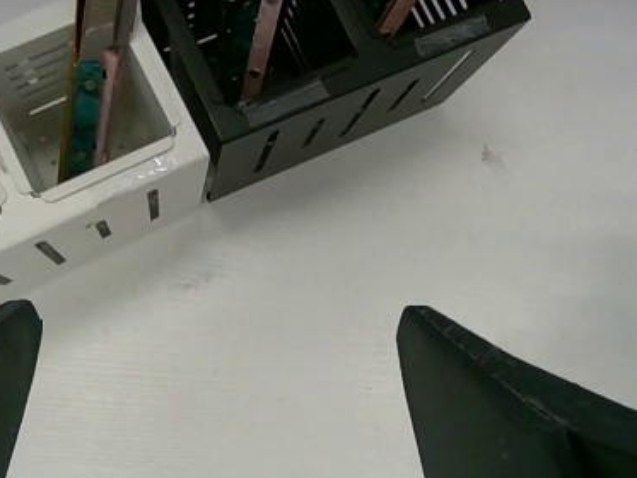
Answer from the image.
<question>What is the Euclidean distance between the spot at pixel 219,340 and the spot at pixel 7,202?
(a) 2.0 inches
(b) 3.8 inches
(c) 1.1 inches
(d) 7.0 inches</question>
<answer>d</answer>
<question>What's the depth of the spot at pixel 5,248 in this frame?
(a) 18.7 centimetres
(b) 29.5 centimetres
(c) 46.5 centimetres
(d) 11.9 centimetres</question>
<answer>b</answer>
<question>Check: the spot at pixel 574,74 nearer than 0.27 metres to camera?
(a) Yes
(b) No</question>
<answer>b</answer>
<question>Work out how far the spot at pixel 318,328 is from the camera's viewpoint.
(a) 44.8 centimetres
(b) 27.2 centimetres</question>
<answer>a</answer>
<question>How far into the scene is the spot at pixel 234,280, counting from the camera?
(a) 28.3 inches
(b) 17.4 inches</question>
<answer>b</answer>
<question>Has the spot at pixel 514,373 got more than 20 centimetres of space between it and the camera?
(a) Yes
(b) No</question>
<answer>b</answer>
